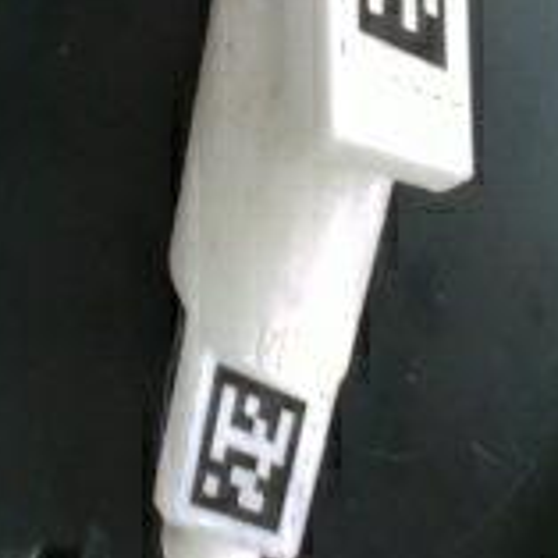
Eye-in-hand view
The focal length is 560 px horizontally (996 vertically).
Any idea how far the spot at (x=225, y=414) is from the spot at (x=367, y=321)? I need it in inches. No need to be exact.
around 2 inches

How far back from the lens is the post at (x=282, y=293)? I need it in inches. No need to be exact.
around 4 inches

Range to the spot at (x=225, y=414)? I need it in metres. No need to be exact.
around 0.12 metres

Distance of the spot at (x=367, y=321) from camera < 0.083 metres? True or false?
false

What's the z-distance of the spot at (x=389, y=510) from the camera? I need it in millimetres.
around 166 millimetres

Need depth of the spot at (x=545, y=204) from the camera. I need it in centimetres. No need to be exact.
around 16 centimetres

